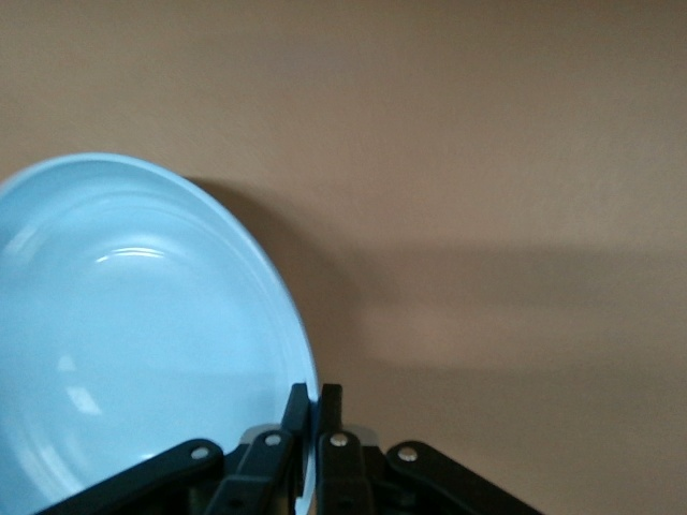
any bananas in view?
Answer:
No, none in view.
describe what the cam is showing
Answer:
A black gripper is at the rim of a shiny light blue dish, with a plain tan surface behind it and shadows to the right.
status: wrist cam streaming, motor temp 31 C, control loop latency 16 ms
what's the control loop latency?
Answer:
Control loop latency is 16 ms.
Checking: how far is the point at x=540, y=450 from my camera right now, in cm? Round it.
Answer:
~21 centimetres.
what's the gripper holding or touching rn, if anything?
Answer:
The gripper's fingers are closed on the rim of a light blue dish.
